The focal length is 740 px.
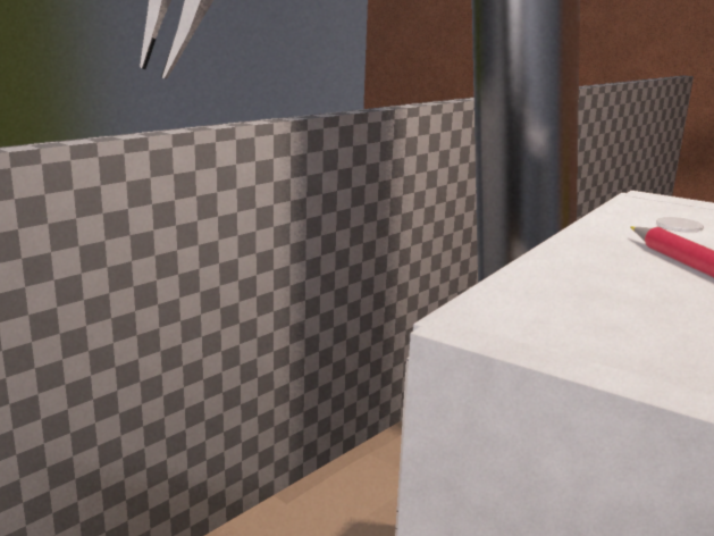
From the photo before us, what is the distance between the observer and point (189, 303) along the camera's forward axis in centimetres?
65.0

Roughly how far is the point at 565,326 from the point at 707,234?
164mm

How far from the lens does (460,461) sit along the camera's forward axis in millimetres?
249

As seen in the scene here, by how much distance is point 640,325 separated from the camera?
262 millimetres

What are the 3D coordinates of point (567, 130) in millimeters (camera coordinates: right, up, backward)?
(159, 104, -559)

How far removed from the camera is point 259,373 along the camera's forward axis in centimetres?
73.8

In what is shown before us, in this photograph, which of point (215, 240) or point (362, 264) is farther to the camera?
point (362, 264)

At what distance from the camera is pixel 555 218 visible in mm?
573

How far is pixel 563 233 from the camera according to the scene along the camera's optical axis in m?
0.371

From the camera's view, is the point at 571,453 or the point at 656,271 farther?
the point at 656,271

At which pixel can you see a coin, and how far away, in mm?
(679, 224), 387 mm

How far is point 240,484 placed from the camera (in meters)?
0.758

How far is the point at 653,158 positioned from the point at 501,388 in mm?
1294

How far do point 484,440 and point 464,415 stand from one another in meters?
0.010

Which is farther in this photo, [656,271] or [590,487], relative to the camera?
[656,271]

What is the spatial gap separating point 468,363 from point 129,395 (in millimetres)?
458

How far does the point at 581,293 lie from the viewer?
0.290 metres

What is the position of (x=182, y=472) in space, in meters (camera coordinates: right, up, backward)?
(-0.165, -0.193, -0.693)
